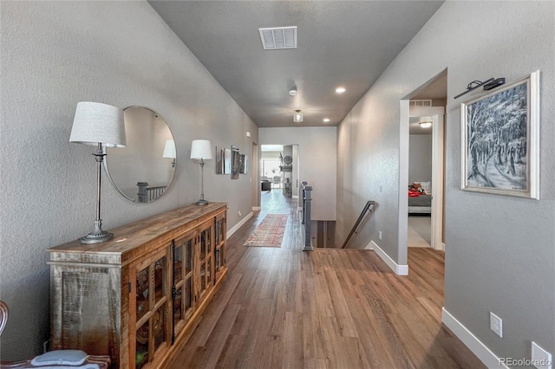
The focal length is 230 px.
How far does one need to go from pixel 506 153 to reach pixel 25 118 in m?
2.74

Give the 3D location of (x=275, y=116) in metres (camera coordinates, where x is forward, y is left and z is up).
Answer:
(6.30, 0.06, 1.89)

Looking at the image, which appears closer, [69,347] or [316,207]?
[69,347]

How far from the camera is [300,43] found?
8.91 ft

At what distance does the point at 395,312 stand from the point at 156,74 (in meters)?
3.28

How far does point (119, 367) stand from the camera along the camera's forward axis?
1.12m

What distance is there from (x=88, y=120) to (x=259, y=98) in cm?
394

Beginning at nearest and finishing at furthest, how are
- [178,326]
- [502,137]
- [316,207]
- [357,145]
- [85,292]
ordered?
[85,292] → [502,137] → [178,326] → [357,145] → [316,207]

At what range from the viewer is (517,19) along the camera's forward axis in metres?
1.37

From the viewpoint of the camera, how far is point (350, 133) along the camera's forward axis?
5562mm

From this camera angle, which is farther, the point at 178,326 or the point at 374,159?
the point at 374,159

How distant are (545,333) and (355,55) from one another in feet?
10.2

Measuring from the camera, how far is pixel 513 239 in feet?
4.55

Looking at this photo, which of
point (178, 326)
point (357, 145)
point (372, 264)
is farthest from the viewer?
point (357, 145)

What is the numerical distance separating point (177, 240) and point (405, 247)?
9.10ft

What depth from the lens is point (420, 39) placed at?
2.45m

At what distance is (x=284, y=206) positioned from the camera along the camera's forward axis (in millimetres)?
8648

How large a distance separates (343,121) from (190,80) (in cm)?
463

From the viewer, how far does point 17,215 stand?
1.13 metres

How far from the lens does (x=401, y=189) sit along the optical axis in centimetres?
295

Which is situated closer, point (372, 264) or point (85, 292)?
point (85, 292)

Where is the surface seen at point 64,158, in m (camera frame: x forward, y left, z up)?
(1.36, 1.28, 0.15)

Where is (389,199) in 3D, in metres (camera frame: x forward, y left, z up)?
(3.25, -1.61, -0.22)
